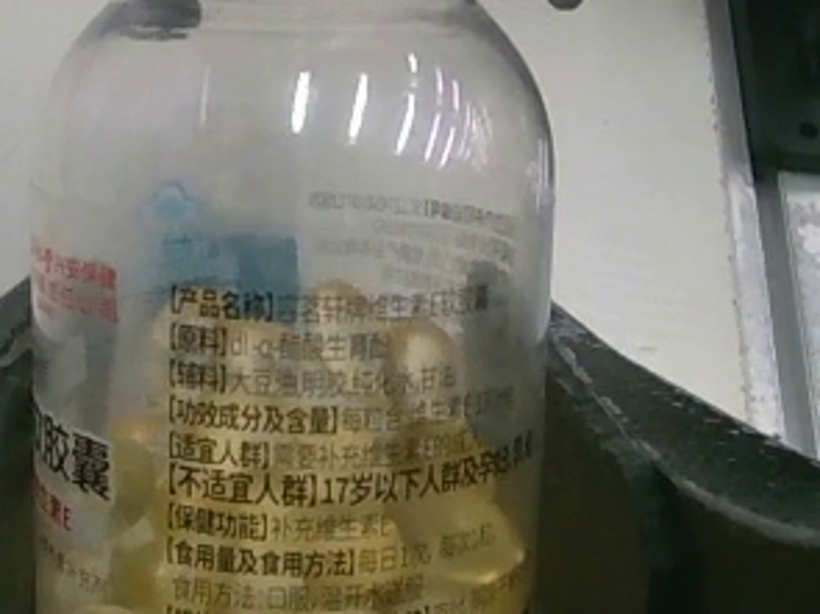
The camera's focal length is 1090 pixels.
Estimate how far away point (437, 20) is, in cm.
9.3
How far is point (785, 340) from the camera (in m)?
0.309
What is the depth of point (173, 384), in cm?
8.8
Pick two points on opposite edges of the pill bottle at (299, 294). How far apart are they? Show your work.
Real size ≈ 4.7 cm
Edge pixels: (34, 294), (548, 294)
Size in the image = 548 - 34 = 514 px
